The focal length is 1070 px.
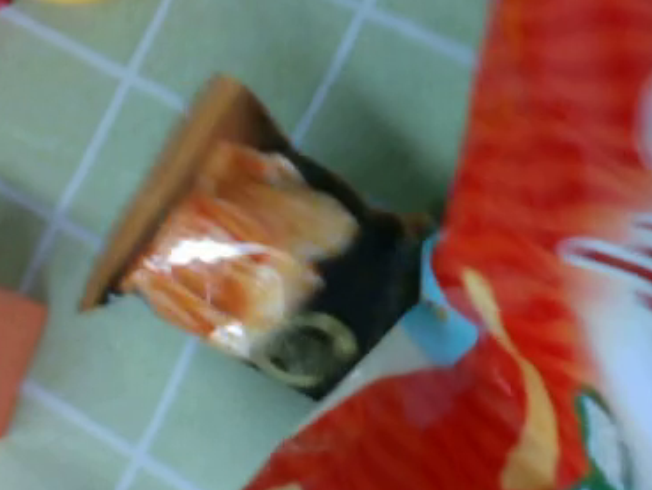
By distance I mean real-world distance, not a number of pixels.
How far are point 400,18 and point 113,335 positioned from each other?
0.106 metres

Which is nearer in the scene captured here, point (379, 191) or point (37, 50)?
point (379, 191)

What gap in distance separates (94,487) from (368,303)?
9.0 cm

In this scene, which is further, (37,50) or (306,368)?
(37,50)

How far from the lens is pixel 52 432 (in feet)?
0.901

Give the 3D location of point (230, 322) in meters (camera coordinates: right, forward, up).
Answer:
(-0.020, 0.231, -0.017)

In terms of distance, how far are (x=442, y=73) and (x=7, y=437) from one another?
0.469 ft

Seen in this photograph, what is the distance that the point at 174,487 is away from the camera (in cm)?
26.2

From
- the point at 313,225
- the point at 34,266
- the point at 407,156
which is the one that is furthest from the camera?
the point at 34,266

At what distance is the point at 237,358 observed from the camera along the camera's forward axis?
0.238 metres

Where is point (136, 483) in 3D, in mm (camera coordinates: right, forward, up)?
(-46, 265, -59)

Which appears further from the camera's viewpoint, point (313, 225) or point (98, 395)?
point (98, 395)

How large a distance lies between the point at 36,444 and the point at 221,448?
51 millimetres

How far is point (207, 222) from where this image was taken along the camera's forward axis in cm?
22.6

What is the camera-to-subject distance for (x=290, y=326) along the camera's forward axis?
9.07 inches

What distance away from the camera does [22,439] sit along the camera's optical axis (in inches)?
10.91

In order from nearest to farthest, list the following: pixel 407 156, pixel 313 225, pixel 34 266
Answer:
pixel 313 225 < pixel 407 156 < pixel 34 266

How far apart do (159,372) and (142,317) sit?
0.015 meters

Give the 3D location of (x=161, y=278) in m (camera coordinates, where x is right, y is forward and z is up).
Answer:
(-0.035, 0.231, -0.007)

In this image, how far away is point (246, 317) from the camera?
0.230 m

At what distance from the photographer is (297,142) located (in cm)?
26.4

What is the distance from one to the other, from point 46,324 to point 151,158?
50 millimetres

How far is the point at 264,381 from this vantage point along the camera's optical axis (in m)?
0.258
